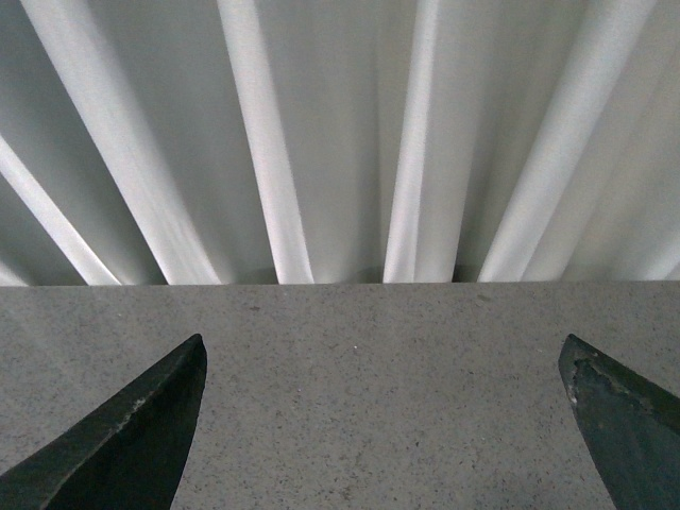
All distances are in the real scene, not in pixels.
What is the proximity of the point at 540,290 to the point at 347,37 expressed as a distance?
14.58 inches

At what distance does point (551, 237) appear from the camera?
0.48m

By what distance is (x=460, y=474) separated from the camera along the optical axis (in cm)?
36.7

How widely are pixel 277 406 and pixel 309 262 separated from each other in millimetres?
175

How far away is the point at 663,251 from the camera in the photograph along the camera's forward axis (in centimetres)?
50.0

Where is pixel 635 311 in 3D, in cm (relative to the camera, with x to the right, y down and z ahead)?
(34.6, 5.9, 49.0)

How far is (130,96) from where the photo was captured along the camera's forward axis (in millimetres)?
369

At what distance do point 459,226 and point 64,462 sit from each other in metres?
0.46

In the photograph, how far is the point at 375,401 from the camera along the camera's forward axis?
0.42 meters

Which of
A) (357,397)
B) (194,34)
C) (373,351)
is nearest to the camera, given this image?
(194,34)

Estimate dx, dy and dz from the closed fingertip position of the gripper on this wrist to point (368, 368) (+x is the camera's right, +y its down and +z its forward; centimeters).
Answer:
(2.1, 9.3, 35.3)

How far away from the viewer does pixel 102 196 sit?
490 millimetres

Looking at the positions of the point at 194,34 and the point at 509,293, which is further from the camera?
the point at 509,293

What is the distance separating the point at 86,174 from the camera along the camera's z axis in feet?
1.53

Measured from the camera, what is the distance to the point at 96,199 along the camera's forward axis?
1.594 ft

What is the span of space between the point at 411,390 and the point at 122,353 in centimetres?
33.2

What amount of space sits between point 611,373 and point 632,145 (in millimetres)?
422

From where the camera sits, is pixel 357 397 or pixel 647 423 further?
pixel 357 397

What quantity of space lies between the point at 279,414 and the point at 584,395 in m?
0.37

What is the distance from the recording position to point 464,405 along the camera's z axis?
0.42 m

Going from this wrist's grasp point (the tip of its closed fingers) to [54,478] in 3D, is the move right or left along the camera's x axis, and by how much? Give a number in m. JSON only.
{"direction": "left", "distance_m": 0.049}

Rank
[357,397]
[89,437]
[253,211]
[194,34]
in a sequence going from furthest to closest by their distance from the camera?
[253,211]
[357,397]
[194,34]
[89,437]

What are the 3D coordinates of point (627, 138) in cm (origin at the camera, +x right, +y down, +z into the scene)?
(27.1, -11.6, 39.5)

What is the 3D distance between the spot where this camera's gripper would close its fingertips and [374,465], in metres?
0.32

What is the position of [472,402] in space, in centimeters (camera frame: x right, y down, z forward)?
(13.1, 13.9, 41.8)

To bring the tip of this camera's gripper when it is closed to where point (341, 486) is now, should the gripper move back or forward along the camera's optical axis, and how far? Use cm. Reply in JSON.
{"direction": "forward", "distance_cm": 26.5}

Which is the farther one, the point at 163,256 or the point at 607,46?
the point at 163,256
